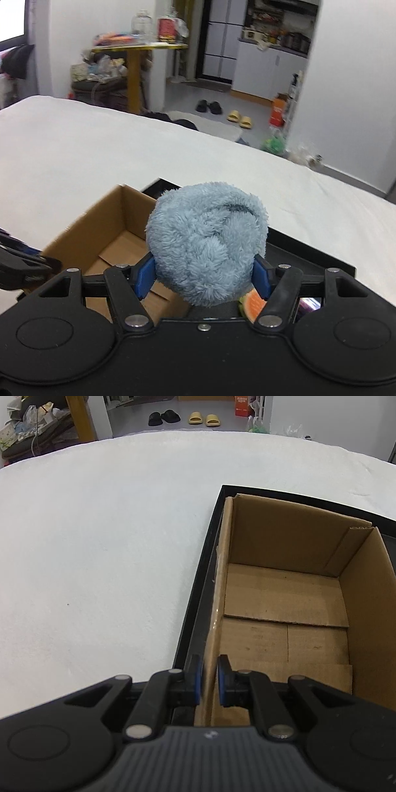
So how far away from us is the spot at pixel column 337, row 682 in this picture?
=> around 18.9 centimetres
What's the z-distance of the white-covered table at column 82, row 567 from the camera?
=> around 30.6 centimetres
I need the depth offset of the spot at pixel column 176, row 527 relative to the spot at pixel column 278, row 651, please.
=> around 11.6 centimetres
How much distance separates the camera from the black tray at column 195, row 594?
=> around 25.0 centimetres
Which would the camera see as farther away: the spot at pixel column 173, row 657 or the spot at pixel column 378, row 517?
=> the spot at pixel column 378, row 517
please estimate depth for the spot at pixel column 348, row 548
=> around 20.7 centimetres
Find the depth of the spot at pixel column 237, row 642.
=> around 21.7 centimetres
